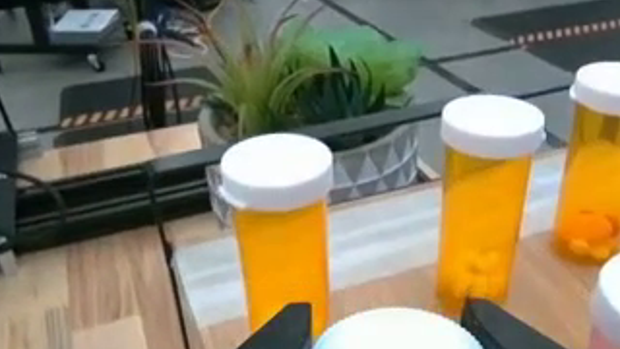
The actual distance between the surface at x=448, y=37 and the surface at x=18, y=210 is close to 3.204 m.
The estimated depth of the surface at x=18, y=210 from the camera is 0.501 m.
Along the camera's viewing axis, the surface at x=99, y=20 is 3.418 m out.
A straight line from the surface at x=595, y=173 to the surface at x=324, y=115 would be 0.166 m long.
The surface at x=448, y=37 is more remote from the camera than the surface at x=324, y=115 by 3.114 m.
